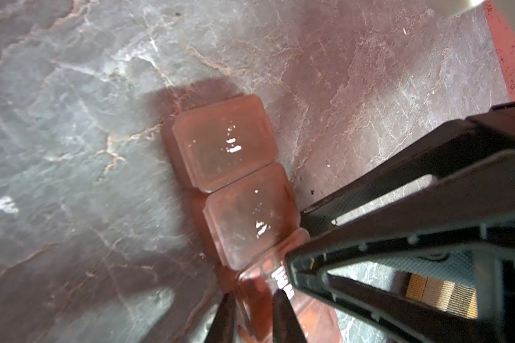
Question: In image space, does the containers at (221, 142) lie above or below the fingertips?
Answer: above

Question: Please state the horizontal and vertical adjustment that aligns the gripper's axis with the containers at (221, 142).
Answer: left 0.5 in, up 2.0 in

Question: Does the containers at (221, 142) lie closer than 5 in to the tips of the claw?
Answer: yes

